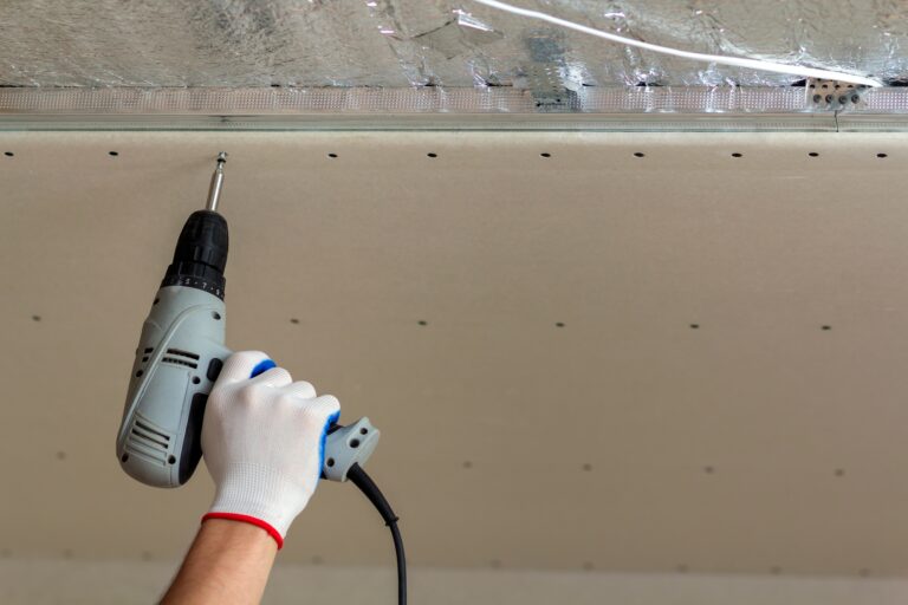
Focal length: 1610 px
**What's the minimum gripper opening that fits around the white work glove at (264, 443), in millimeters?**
101mm

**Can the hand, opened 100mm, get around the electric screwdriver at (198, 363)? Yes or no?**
no

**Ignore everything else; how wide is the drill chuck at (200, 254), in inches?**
1.8in

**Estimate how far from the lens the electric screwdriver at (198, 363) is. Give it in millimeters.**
1372mm

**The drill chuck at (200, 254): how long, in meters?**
0.069m

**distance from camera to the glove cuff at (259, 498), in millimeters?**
1329mm

